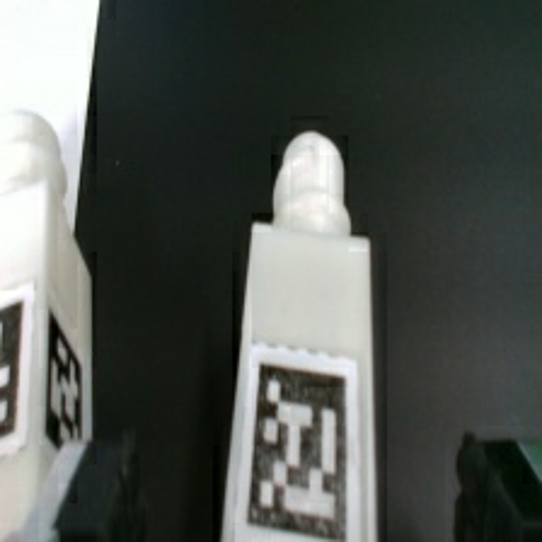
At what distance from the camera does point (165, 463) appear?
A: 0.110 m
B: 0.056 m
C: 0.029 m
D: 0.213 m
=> A
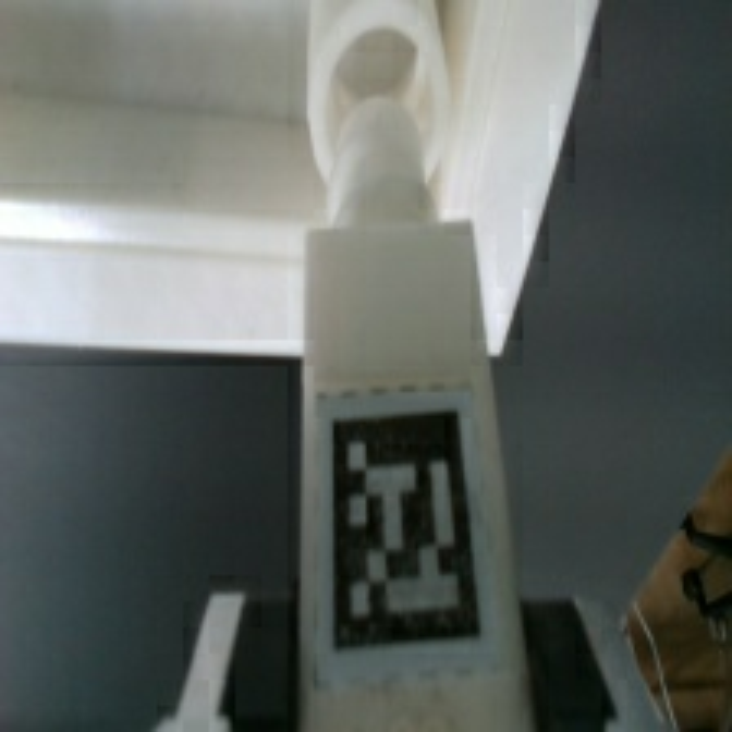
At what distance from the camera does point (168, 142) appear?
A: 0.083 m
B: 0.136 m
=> B
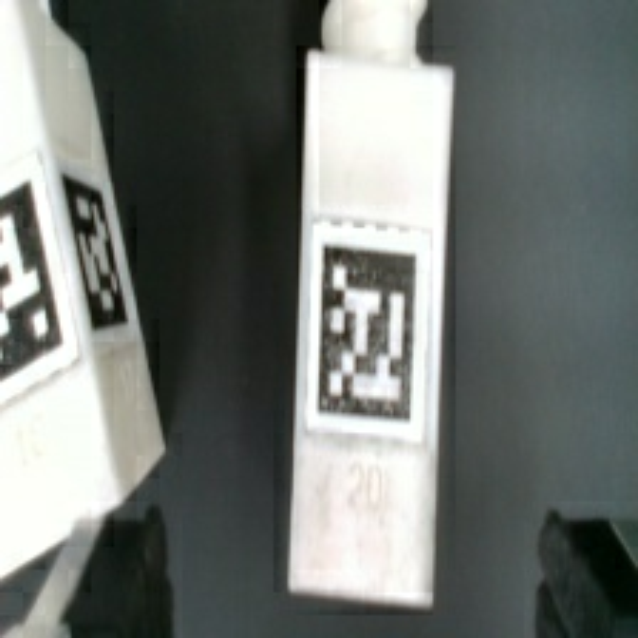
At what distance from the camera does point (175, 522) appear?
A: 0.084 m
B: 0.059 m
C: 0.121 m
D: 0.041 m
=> C
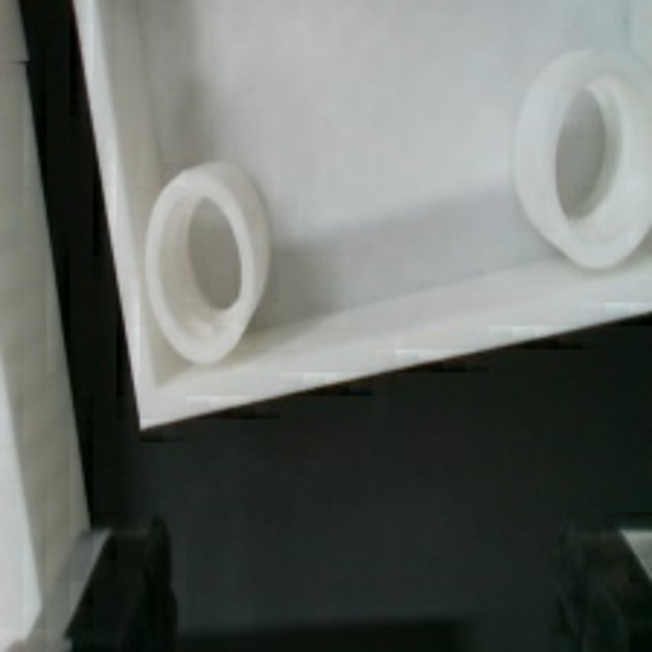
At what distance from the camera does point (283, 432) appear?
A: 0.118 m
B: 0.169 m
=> B
